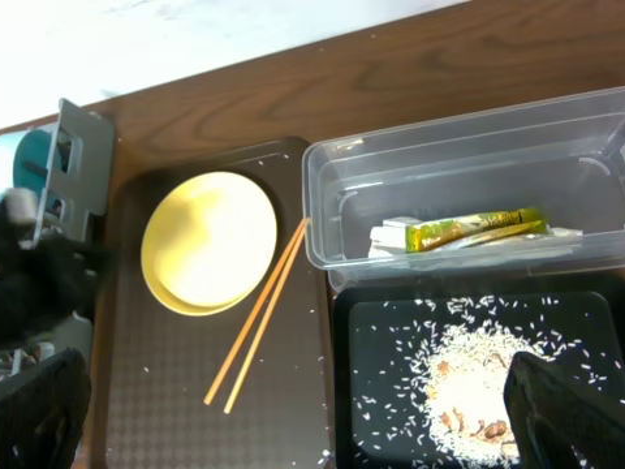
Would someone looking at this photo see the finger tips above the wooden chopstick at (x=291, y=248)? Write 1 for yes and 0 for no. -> 0
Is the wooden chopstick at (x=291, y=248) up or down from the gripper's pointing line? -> Down
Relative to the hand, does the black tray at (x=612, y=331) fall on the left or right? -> Right
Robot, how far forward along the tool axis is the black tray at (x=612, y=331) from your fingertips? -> Approx. 24.0 centimeters
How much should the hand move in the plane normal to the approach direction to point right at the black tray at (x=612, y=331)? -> 29.1 centimeters to the right and 16.9 centimeters down
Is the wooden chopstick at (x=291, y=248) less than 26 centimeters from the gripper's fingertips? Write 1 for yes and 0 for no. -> 0
